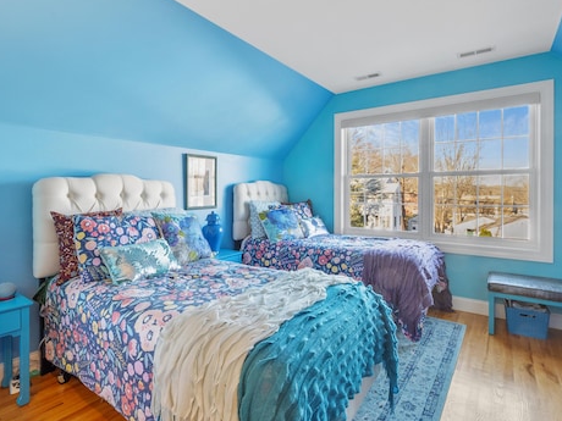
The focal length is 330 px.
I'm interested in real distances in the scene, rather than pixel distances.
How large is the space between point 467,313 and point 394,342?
81.5 inches

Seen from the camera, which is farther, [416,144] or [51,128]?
[416,144]

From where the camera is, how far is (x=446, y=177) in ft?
11.7

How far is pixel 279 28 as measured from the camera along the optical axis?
2.41 metres

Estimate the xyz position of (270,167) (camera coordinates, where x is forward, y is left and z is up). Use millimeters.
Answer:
(4512, 145, 609)

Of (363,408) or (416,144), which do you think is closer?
(363,408)

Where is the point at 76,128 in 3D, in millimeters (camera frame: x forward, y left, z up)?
(2442, 1563, 631)

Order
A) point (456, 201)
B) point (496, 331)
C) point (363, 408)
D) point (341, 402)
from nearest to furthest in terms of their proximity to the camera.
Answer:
point (341, 402) < point (363, 408) < point (496, 331) < point (456, 201)

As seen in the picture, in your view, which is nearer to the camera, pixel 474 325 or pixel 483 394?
pixel 483 394

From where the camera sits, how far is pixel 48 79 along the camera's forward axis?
80.8 inches

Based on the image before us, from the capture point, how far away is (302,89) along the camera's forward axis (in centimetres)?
367

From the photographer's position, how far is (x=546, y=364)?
2459 mm

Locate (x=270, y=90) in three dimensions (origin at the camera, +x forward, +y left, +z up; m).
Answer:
(3.36, 0.11, 1.27)

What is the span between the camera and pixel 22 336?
6.26ft

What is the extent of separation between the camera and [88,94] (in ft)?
7.47

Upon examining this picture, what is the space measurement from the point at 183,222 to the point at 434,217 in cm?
270

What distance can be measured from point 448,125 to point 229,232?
276 cm

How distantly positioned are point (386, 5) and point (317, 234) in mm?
2428

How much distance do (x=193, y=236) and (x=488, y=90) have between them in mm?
3149

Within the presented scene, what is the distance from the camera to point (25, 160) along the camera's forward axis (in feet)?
7.29

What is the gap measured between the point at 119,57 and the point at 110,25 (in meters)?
0.24

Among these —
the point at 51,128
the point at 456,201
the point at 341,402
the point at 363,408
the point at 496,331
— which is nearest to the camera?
the point at 341,402

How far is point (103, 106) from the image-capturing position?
95.4 inches
